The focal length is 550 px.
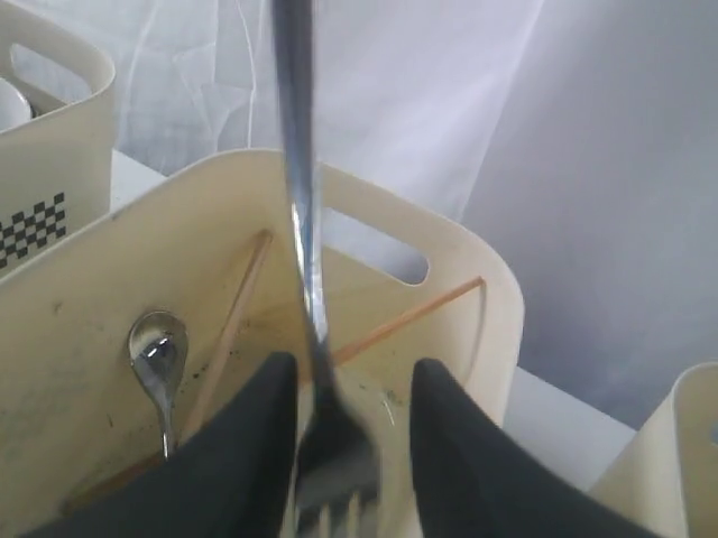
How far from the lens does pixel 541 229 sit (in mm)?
441

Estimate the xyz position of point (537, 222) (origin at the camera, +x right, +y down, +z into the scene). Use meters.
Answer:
(0.143, -0.020, 0.440)

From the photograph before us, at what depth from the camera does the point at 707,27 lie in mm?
326

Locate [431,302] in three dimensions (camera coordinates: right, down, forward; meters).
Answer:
(0.042, 0.031, 0.314)

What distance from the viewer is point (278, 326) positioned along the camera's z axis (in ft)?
1.315

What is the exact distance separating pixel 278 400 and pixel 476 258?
0.717 feet

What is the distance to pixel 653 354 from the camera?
0.453 meters

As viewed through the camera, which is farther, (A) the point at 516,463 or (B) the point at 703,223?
(B) the point at 703,223

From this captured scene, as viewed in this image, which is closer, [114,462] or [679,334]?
[114,462]

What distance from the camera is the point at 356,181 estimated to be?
12.49 inches

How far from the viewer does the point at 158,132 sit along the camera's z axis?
0.606 m

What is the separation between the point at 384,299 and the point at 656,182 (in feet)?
0.684

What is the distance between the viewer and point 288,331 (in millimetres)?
400

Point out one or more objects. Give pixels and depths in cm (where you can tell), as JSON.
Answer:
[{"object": "steel fork", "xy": [304, 224]}, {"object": "triangle tub", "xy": [470, 281], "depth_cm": 29.4}, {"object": "spoon", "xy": [158, 348], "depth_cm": 30.7}]

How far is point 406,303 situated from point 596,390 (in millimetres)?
260

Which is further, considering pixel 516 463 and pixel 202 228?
pixel 202 228

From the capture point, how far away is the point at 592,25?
354 mm

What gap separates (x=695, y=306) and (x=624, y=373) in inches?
3.53
